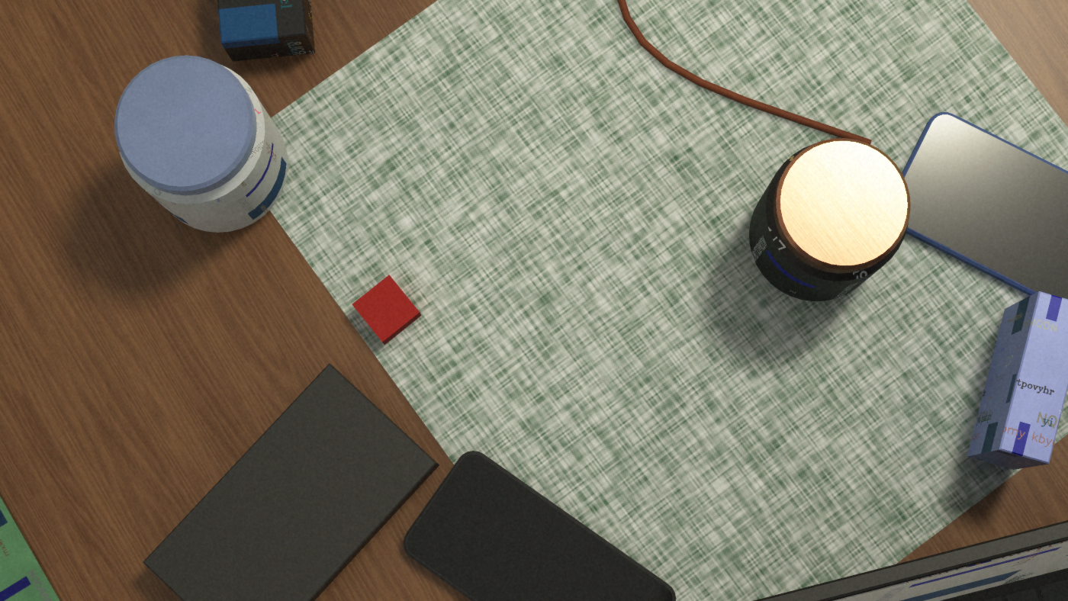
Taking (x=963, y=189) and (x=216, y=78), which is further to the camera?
(x=963, y=189)

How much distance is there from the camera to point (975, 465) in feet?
3.201

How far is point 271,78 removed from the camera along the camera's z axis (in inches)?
39.77

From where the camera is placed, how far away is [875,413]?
3.216ft

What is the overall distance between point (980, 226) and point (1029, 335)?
0.093 meters

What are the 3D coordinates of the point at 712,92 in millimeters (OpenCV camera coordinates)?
(103, -120, 1006)

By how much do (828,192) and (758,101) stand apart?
12.4 centimetres

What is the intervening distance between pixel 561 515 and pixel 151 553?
0.224 meters

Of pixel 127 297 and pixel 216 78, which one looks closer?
pixel 216 78

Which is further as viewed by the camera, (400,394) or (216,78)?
(400,394)

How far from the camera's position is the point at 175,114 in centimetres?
89.5

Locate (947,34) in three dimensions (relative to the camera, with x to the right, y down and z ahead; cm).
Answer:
(23.9, -15.4, 101.0)

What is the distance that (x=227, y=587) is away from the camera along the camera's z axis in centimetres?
94.3

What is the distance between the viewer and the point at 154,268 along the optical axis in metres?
0.995

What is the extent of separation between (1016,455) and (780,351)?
0.474ft

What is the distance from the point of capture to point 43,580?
1.725 metres

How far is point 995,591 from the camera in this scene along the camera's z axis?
37.57 inches

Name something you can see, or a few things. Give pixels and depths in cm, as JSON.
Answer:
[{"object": "jar", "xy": [201, 143], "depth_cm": 89.2}]
